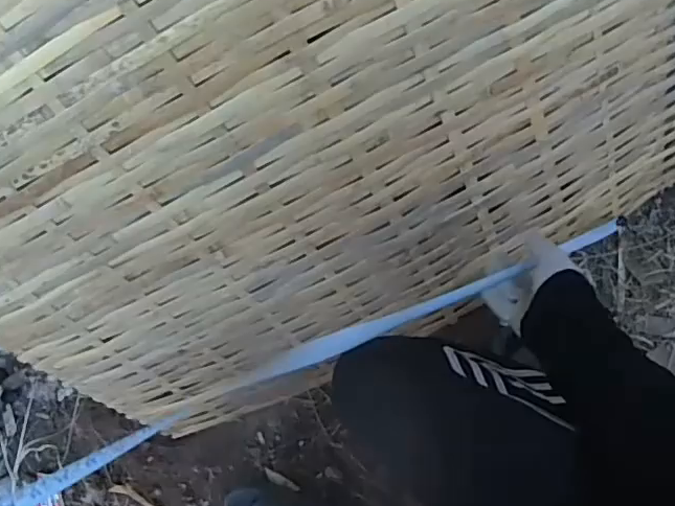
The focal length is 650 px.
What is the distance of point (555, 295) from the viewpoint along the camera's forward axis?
2.018 ft

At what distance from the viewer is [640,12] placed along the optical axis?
2.118 feet

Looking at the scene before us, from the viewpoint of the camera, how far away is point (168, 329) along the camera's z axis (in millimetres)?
791

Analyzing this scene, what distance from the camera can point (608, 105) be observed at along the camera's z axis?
74.4cm

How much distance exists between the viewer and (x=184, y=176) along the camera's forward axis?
2.017 feet

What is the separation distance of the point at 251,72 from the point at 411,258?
36.6 centimetres

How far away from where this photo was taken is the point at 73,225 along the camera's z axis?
0.616m

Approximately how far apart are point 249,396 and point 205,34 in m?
0.631

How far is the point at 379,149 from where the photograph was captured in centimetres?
66.7

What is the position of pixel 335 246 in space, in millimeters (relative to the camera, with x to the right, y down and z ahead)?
(-2, -8, 762)

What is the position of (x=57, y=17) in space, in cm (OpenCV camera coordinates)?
(-22.5, -17.5, 45.0)

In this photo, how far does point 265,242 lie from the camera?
72.0 centimetres

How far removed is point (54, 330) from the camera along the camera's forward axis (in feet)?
2.408

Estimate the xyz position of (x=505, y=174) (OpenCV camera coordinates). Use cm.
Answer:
(20.5, -9.4, 76.7)
